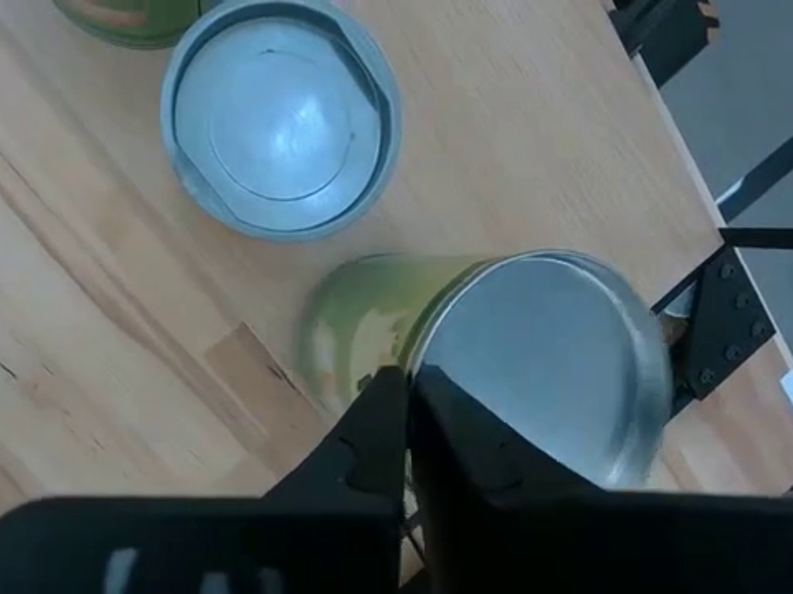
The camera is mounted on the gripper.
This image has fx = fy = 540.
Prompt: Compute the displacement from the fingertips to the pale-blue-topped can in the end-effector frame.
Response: 31 millimeters to the left / 52 millimeters up / 51 millimeters forward

